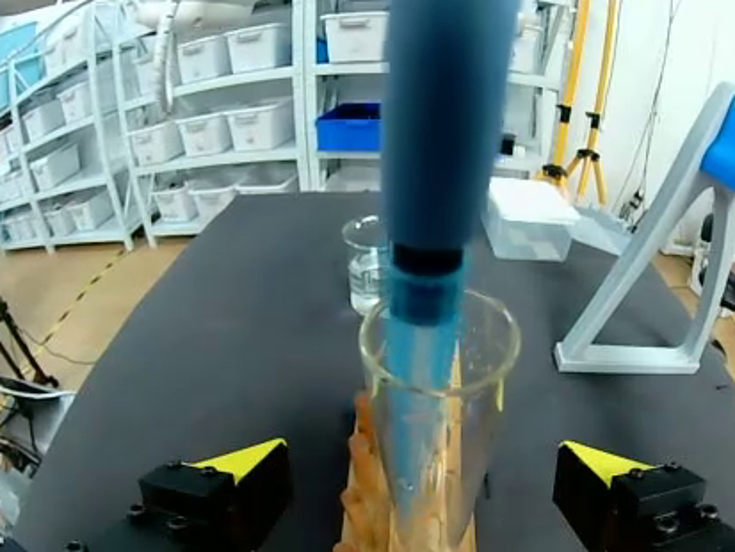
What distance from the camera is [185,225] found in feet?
7.036

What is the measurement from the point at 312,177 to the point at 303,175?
0.048 meters

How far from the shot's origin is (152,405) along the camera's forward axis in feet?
0.940

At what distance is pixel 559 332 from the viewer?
0.334 meters

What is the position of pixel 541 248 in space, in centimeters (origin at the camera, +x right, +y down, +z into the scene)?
(21.8, -3.8, 43.8)

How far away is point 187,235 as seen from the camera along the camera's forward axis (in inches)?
90.35

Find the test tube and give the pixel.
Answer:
(438, 431)

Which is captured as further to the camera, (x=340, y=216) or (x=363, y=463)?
(x=340, y=216)

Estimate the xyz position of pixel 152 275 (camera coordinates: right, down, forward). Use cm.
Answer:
(-126.6, -3.6, 194.2)

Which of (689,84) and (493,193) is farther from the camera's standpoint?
(689,84)

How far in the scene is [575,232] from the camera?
16.80 inches

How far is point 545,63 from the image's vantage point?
162.2cm

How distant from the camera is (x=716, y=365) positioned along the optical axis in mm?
264

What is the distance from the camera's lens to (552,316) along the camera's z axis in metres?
0.355

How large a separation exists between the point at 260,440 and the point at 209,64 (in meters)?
1.972

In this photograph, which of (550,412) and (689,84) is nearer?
(550,412)

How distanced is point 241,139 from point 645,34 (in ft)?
7.886

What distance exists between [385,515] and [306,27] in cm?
180.0
